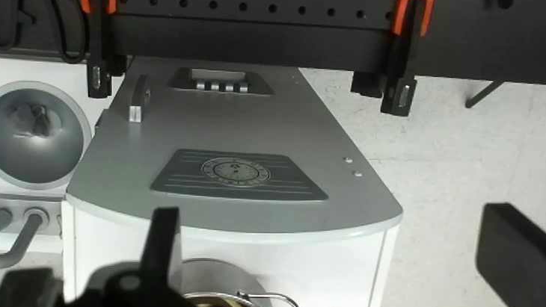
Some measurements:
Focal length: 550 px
* **camera depth of the surface at x=0, y=84:** 72.1cm
* **the surface at x=227, y=121 to the surface at x=286, y=28 straight line:** 12.8cm
* **far object the surface at x=227, y=121 vs the surface at x=113, y=35:** The surface at x=227, y=121
* **the surface at x=445, y=201 z-depth:** 133.5cm
* **the surface at x=545, y=78 distance from viewpoint:** 52.7cm
